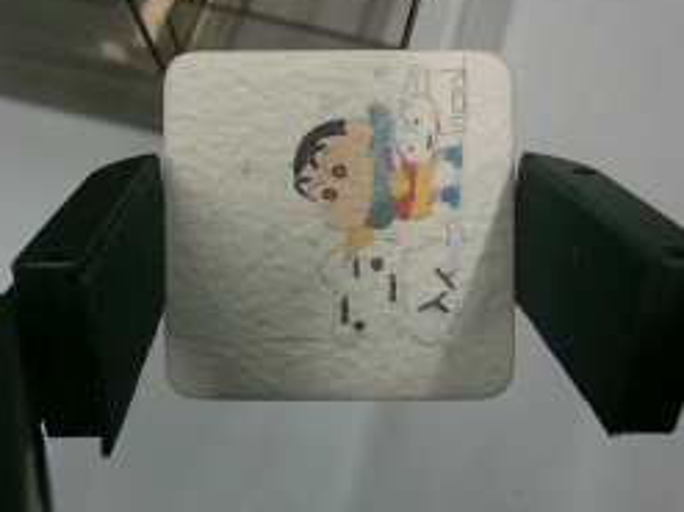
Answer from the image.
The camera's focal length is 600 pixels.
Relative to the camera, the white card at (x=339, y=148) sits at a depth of 10 centimetres.
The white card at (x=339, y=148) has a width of 6 centimetres.
